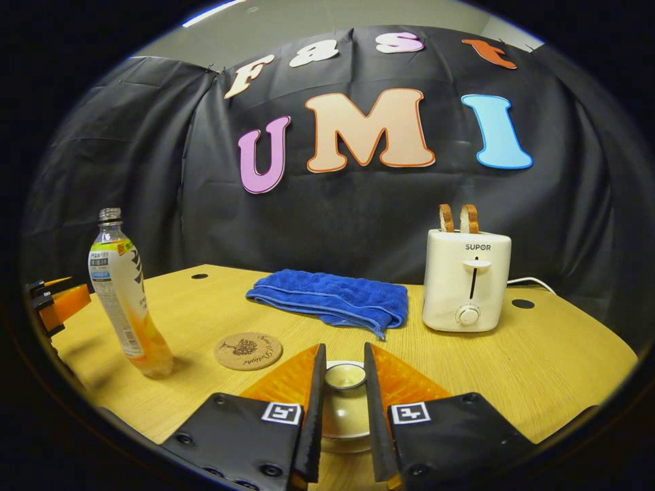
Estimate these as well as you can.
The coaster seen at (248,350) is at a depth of 9.9 inches.
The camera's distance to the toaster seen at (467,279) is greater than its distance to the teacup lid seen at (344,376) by 6.1 inches.
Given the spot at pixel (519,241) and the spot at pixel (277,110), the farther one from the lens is the spot at pixel (277,110).
